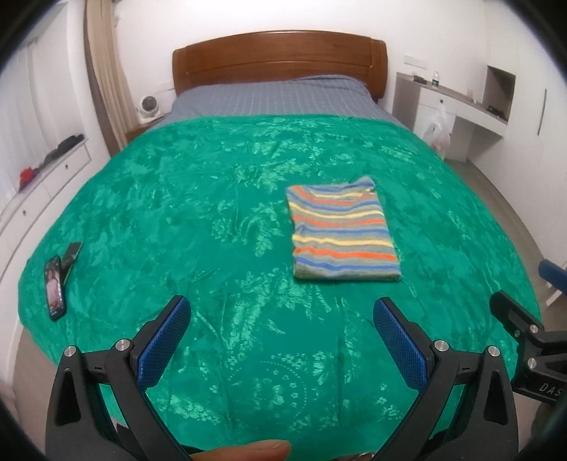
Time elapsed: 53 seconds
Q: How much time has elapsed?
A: 53 seconds have elapsed.
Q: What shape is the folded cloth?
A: Roughly rectangular
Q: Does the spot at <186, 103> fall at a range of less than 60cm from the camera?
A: nope
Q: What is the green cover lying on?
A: The bed
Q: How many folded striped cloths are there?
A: There is one folded striped cloth.
